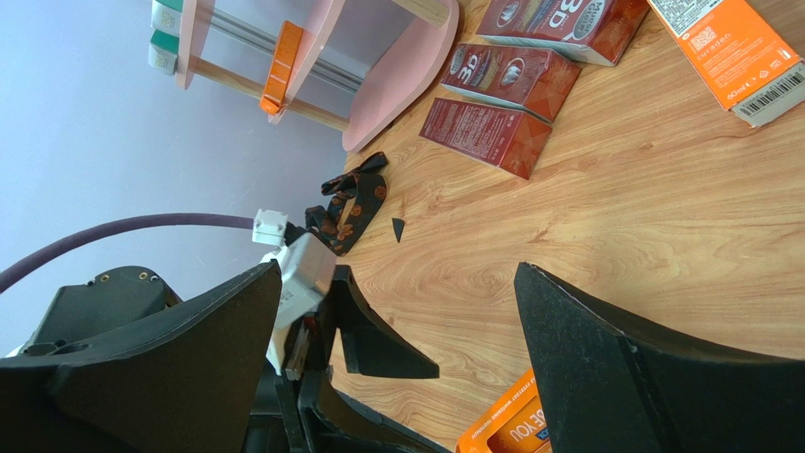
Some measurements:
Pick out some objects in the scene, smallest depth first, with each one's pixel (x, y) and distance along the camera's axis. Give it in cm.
orange box: [754, 75], 21.9 cm
orange box: [516, 423], 29.4 cm
dark red box: [538, 82], 36.9 cm
dark red box: [512, 141], 37.7 cm
pink wooden shelf rack: [412, 62], 67.8 cm
orange plastic object: [287, 48], 69.5 cm

